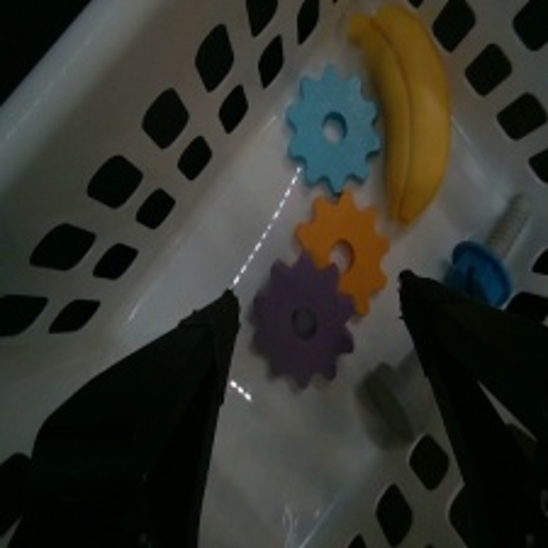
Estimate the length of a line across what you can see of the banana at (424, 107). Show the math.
Actual span ≈ 3.3 cm
Edges: (385, 117), (449, 102)
Span in pixels = √((449 - 385)² + (117 - 102)²) = 66 px
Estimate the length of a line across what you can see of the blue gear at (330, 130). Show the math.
Actual span ≈ 4.5 cm
Edges: (293, 130), (373, 130)
Span in pixels = 373 - 293 = 80 px
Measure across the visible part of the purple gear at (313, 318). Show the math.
Actual span ≈ 4.7 cm
Edges: (260, 323), (352, 316)
Span in pixels = √((352 - 260)² + (323 - 316)²) = 92 px
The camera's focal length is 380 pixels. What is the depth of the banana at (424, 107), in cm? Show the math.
Distance from the camera = focal length × actual span / span in pixels = 380 × 3.3 / 66 = 19.0 cm
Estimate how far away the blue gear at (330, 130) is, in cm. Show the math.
Distance from the camera = focal length × actual span / span in pixels = 380 × 4.5 / 80 = 21.4 cm
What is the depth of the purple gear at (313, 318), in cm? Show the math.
Distance from the camera = focal length × actual span / span in pixels = 380 × 4.7 / 92 = 19.4 cm
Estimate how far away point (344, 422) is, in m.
0.21
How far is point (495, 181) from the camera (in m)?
0.22
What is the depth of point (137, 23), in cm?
10.8
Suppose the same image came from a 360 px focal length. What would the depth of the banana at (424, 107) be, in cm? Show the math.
Distance from the camera = focal length × actual span / span in pixels = 360 × 3.3 / 66 = 18.0 cm
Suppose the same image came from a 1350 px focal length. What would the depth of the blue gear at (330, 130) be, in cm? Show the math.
Distance from the camera = focal length × actual span / span in pixels = 1350 × 4.5 / 80 = 75.9 cm
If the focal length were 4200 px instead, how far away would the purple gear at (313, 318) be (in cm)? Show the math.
Distance from the camera = focal length × actual span / span in pixels = 4200 × 4.7 / 92 = 214.6 cm
